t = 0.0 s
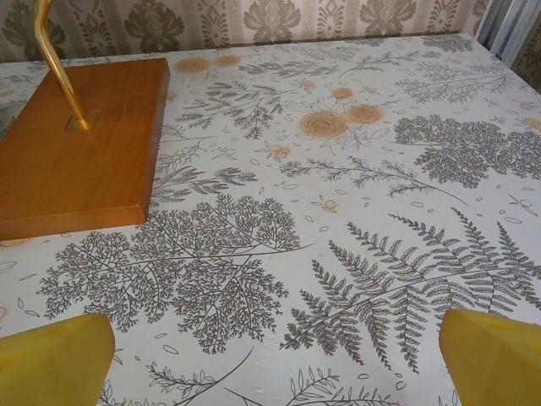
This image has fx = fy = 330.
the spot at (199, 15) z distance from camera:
388 mm
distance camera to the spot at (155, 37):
402 mm
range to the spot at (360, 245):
205 mm
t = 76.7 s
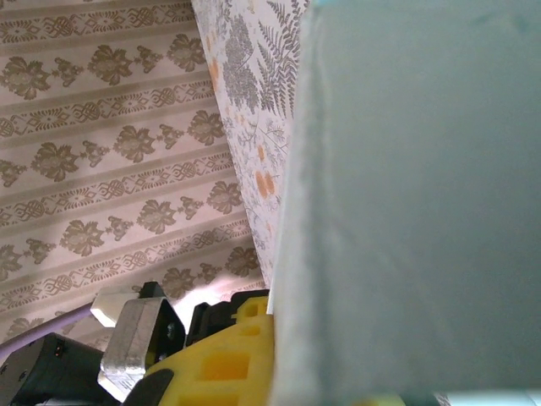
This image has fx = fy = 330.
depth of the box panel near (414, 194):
119 mm
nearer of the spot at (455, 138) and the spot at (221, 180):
the spot at (455, 138)
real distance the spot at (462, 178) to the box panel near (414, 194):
17 mm
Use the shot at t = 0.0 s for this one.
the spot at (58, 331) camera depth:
79 mm
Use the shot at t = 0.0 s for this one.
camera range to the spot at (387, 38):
405 mm
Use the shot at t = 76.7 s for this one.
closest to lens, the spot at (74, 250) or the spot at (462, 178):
the spot at (462, 178)
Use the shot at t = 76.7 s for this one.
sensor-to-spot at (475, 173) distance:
115 mm
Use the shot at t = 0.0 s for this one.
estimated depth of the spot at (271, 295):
184 mm
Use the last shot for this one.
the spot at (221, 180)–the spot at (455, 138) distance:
569 mm
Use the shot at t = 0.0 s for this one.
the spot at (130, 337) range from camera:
170 mm
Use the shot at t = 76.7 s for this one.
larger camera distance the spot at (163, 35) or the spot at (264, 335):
the spot at (163, 35)
